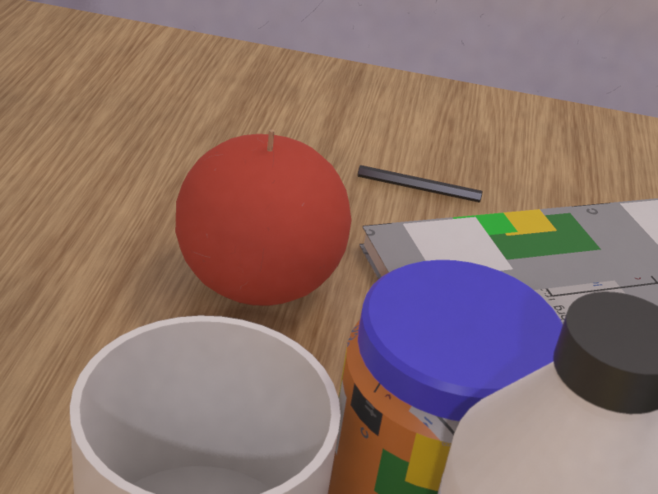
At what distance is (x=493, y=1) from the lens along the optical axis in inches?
31.58

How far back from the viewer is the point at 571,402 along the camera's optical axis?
249 mm

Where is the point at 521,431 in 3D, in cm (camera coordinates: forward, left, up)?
(25.6, -4.9, -4.7)

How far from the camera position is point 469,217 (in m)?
0.555

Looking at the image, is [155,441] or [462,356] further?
[155,441]

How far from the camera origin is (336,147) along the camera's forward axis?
62.6 cm

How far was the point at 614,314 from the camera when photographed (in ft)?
0.818

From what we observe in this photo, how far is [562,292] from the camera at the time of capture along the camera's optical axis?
51.0cm

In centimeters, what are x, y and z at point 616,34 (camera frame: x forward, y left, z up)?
(79.9, -22.6, 16.7)

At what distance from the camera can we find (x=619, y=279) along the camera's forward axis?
525mm

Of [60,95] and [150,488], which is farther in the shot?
[60,95]

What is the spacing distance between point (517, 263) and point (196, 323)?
0.220 metres

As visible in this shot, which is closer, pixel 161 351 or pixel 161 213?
pixel 161 351

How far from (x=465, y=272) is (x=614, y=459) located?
12.5 centimetres

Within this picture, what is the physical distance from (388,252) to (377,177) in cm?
8.8

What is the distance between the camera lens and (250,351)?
0.368 metres

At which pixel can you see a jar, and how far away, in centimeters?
(430, 369), 31.8 centimeters

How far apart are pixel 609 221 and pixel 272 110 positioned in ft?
0.734
